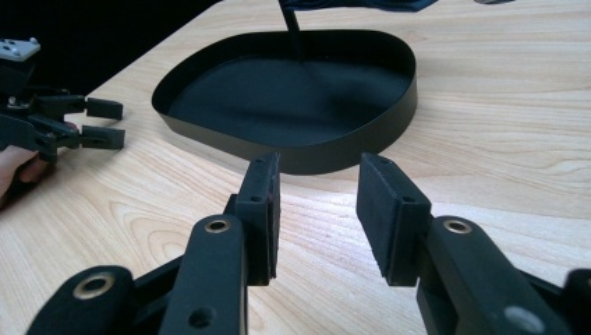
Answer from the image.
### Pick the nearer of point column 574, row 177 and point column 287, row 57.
point column 574, row 177

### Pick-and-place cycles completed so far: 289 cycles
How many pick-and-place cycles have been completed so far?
289 cycles

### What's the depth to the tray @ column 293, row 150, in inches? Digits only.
7.9

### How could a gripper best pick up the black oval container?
Pinch its thin rim

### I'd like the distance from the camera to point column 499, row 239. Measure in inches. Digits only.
5.9

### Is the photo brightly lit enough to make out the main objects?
Yes, it's well lit

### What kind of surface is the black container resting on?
A light wood-grain tabletop

